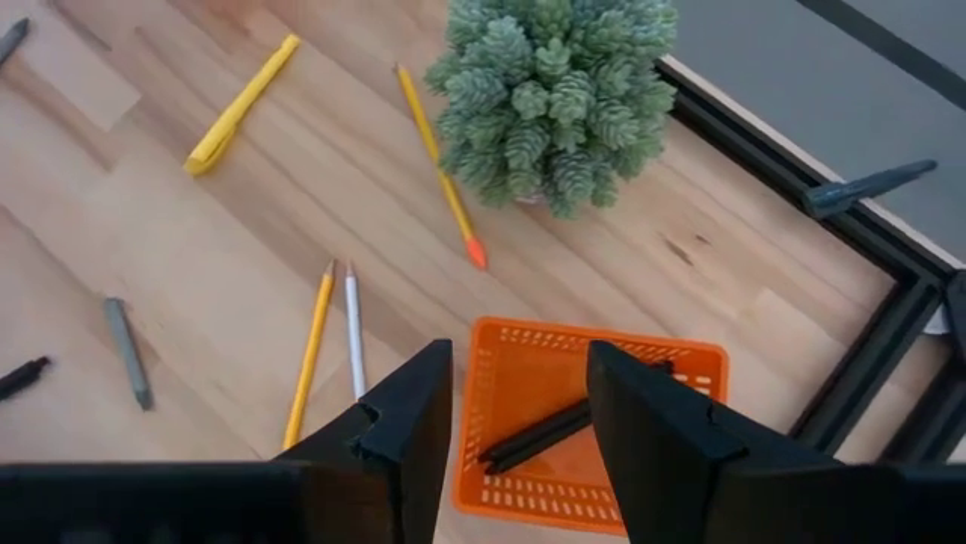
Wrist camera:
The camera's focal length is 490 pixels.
Moving from the whitish pencil at column 350, row 274 to the potted plant at column 551, row 120, does the horizontal pixel coordinate increase? Answer: yes
Swiping the whitish pencil at column 350, row 274 away from the gripper: left or right, from the camera's view? Answer: left
